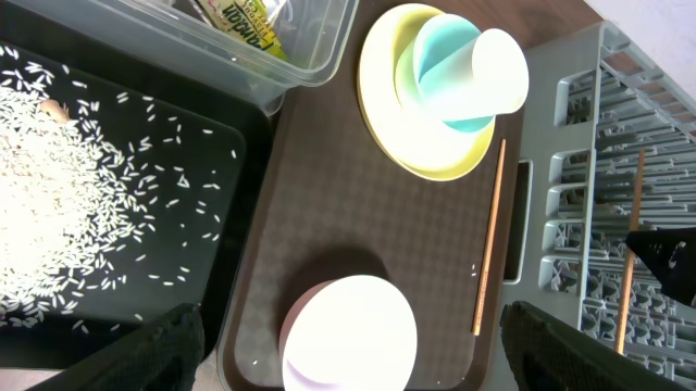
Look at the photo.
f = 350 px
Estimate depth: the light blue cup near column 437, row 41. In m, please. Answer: Around 0.359 meters.
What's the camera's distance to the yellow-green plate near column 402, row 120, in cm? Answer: Around 36.5 centimeters.
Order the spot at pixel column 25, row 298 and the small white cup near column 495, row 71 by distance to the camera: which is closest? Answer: The spot at pixel column 25, row 298.
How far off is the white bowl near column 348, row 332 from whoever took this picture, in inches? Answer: Around 12.7 inches.
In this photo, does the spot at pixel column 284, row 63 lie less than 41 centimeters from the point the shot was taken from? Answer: Yes.
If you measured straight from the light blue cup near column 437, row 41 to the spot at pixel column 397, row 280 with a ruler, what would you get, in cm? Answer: Around 24.6 centimeters.
